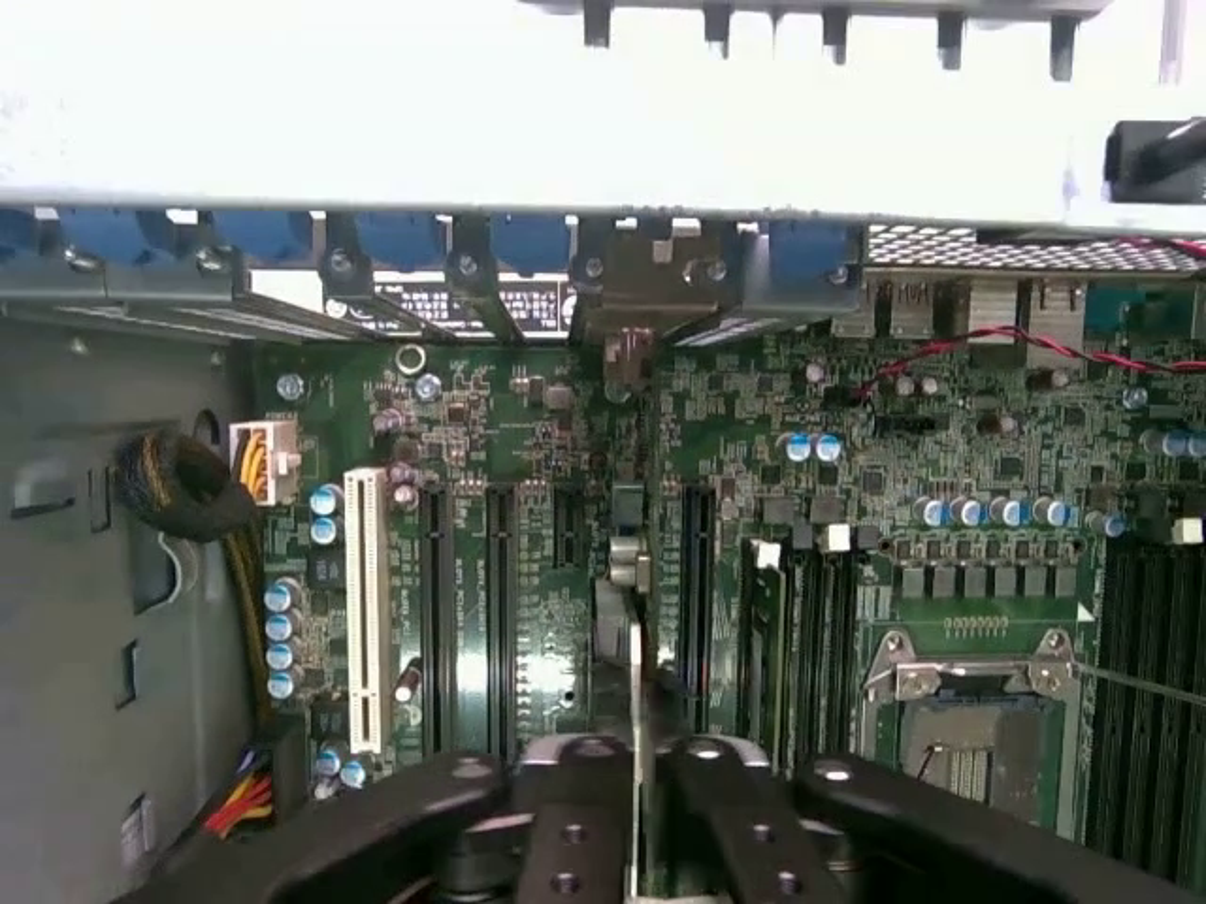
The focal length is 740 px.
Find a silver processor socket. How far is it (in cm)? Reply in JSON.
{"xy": [971, 709], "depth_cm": 24.5}
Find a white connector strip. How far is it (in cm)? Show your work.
Pixel: (368, 605)
Edges: (366, 467), (374, 753)
Span in pixels = √((374 − 366)² + (753 − 467)²) = 286 px
Physical span ≈ 8.7 cm
Depth = focal length × physical span ÷ span in pixels = 740 × 8.7 ÷ 286 = 22.5 cm
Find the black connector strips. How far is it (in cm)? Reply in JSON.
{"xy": [500, 605], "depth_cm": 23.5}
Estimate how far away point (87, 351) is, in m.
0.16
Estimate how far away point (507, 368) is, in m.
0.23
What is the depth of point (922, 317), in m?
0.22
